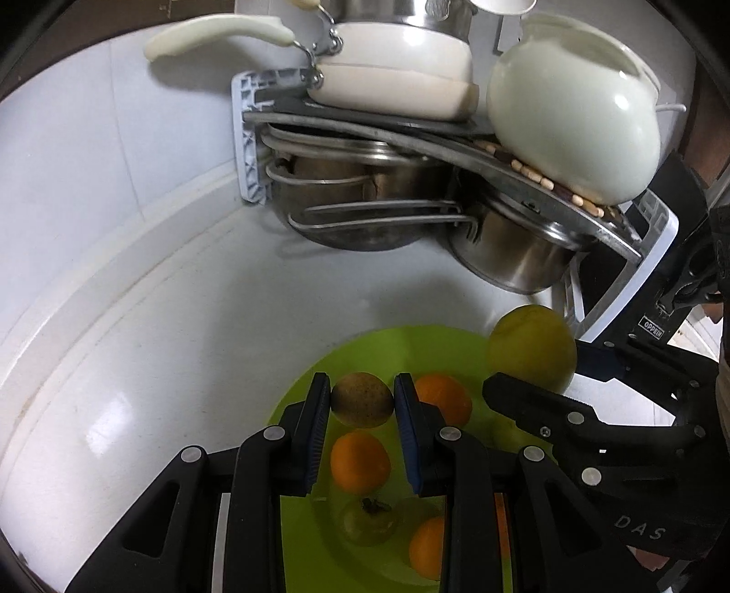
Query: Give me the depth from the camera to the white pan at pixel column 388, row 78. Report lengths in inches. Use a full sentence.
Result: The range from the camera to the white pan at pixel column 388, row 78 is 6.3 in.
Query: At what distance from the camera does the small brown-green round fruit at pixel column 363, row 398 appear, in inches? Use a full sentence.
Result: The small brown-green round fruit at pixel column 363, row 398 is at a depth of 4.4 in.
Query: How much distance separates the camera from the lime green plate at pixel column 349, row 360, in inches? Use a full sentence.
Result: The z-distance from the camera to the lime green plate at pixel column 349, row 360 is 7.0 in.
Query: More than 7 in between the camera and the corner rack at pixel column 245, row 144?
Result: yes
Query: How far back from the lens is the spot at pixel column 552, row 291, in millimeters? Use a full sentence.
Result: Looking through the camera, the spot at pixel column 552, row 291 is about 278 mm away.
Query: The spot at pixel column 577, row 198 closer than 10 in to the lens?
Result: yes
